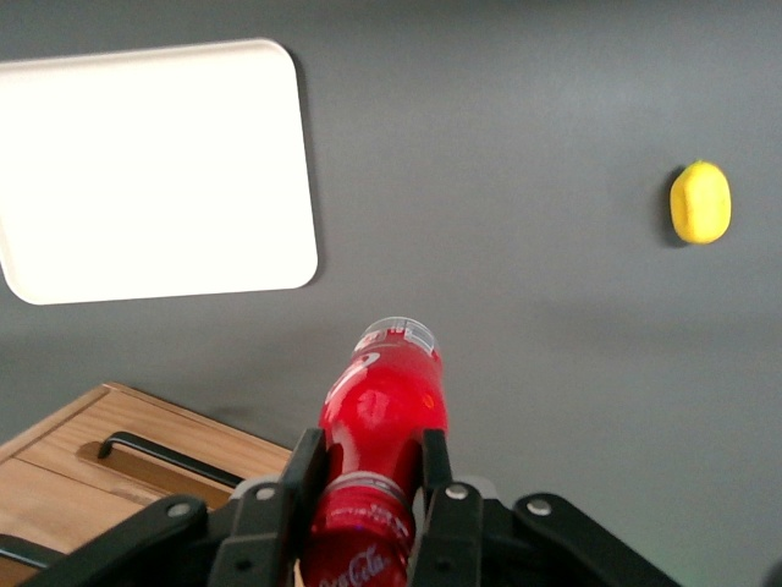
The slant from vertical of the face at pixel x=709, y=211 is 81 degrees.
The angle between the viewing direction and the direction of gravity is 14 degrees.
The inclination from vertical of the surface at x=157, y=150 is 89 degrees.
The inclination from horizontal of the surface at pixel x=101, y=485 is 86 degrees.
